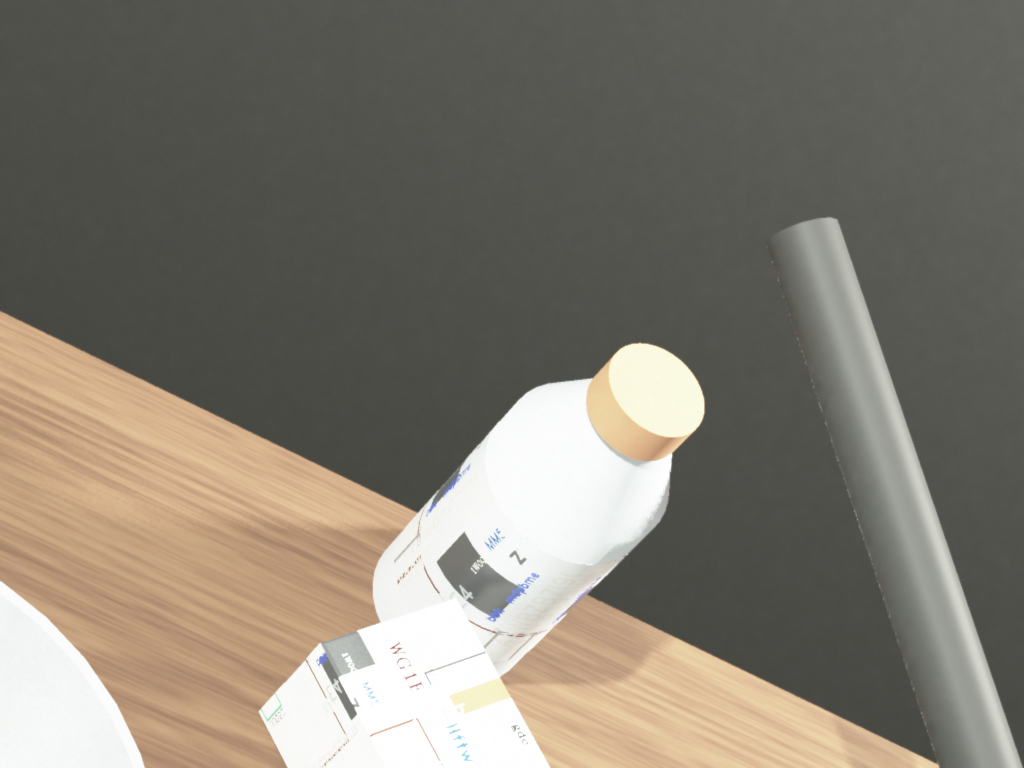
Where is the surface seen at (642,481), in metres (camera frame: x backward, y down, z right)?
(-0.768, 0.027, 0.036)

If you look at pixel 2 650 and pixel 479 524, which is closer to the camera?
pixel 2 650

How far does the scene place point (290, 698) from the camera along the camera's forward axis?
2.564ft

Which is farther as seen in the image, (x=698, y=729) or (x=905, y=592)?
(x=698, y=729)

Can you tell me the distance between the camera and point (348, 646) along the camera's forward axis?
768 mm

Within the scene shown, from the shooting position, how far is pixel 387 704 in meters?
0.763

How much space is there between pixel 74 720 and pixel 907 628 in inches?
9.12

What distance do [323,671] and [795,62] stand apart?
43.6 centimetres

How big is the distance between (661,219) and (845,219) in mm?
79

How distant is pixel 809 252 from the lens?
2.616 feet

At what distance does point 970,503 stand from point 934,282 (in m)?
0.145

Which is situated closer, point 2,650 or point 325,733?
point 2,650

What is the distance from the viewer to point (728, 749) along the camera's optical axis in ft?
2.860

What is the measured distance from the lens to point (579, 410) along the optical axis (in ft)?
2.513

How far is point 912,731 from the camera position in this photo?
1428mm

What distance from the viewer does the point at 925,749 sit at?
4.716 ft

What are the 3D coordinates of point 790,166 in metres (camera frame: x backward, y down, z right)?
(-1.154, -0.090, 0.116)
